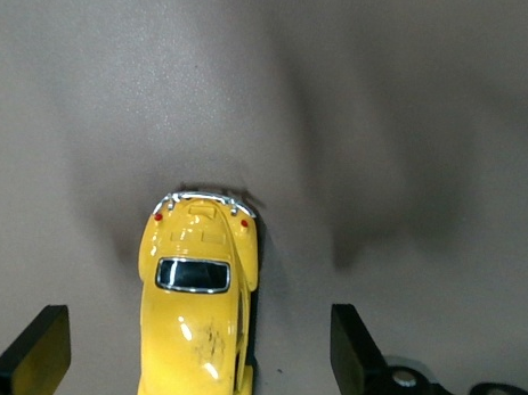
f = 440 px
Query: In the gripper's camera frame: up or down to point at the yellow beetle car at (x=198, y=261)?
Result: up
